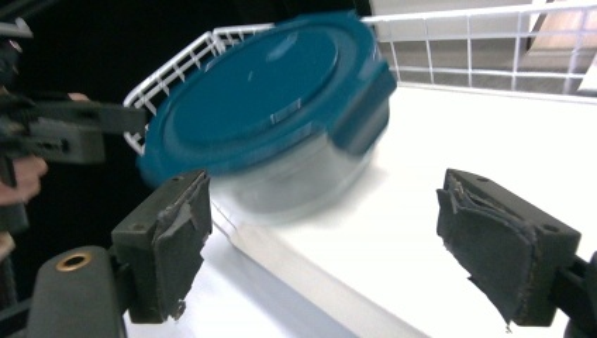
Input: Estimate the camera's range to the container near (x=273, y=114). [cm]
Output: Depth: 15.3 cm.
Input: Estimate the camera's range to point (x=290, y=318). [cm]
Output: Depth: 35.6 cm.
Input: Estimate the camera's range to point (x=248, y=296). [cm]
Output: Depth: 39.6 cm.
